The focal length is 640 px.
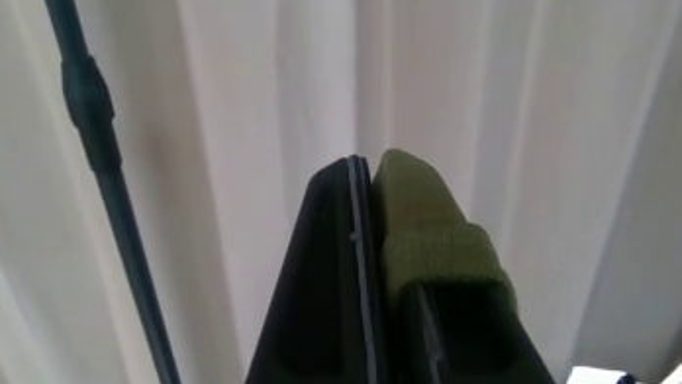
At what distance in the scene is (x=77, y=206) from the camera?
0.830 m

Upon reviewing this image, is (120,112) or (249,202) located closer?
(120,112)

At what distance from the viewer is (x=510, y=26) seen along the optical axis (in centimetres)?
70.0

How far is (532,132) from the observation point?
0.824m

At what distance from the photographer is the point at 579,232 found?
0.902 m

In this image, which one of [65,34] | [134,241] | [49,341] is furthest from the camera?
[49,341]

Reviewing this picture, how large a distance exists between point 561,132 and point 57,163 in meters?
0.623

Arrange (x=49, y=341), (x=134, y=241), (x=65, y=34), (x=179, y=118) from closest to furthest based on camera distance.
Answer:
(x=65, y=34) < (x=134, y=241) < (x=179, y=118) < (x=49, y=341)

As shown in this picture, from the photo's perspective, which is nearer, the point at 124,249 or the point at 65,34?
the point at 65,34

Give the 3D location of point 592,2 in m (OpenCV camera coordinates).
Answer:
(0.271, -0.204, 0.708)

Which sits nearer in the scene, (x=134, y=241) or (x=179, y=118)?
(x=134, y=241)

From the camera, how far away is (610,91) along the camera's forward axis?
762 millimetres

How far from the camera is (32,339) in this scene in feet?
2.981

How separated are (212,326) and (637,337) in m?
0.718

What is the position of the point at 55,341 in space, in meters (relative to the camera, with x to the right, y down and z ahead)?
(-0.421, 0.221, 0.935)

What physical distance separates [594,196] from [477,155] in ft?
0.618

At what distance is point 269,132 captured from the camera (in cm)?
78.3

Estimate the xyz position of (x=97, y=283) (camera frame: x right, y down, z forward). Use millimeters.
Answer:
(-355, 132, 928)

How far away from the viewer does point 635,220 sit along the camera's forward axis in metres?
0.923

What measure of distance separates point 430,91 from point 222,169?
0.924ft

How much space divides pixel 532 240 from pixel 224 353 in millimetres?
523

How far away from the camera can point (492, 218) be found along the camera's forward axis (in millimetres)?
885

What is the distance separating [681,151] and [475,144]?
29.4 cm
